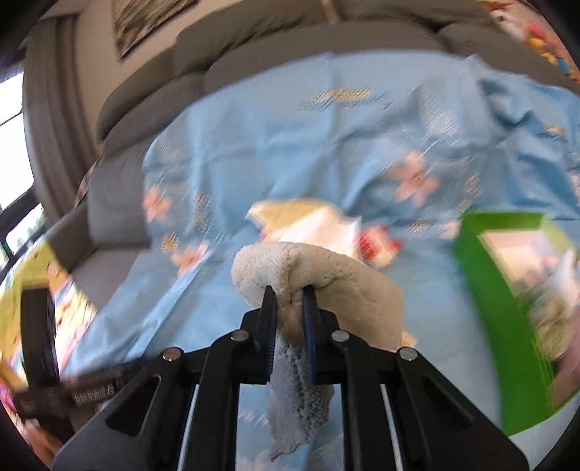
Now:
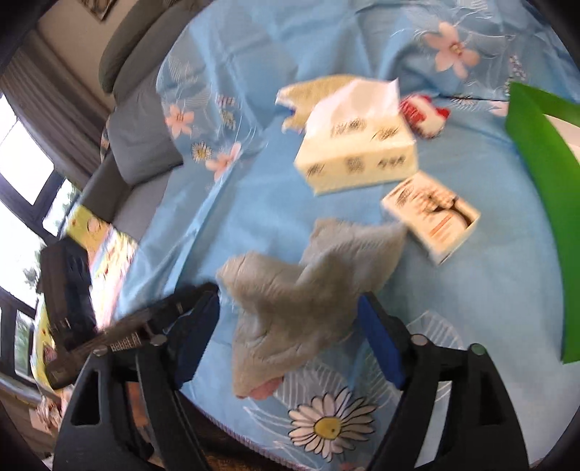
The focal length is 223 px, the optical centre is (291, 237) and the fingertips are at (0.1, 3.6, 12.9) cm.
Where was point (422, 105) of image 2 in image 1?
[378, 240]
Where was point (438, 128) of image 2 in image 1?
[389, 261]
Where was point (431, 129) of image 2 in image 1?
[383, 263]
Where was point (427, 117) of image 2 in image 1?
[380, 252]
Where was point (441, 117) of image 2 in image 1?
[394, 250]
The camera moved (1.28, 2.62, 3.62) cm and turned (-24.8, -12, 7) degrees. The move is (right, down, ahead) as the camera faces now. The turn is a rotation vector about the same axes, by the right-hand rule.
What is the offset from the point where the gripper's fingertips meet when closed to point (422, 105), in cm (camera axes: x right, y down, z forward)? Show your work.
Same point in image 1: (378, 240)
Lens distortion: too large to triangulate
Depth by eye ≈ 20.3 cm
Right of the camera ≈ 16.0 cm
Down from the camera ≈ -16.2 cm
Offset = (right, down, depth) - fingertips = (16.0, -16.2, 20.3) - (0.1, 3.6, 12.9) = (15.9, -19.8, 7.4) cm
Would the fingertips close on that exact spot? no
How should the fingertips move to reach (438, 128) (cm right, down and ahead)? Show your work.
Same point in image 1: (389, 261)
Lens distortion: too large to triangulate
Depth by eye ≈ 19.8 cm
Right of the camera ≈ 17.3 cm
Down from the camera ≈ -12.9 cm
Offset = (right, down, depth) - fingertips = (17.3, -12.9, 19.8) - (0.1, 3.6, 12.9) = (17.2, -16.5, 6.9) cm
Would the fingertips close on that exact spot? no
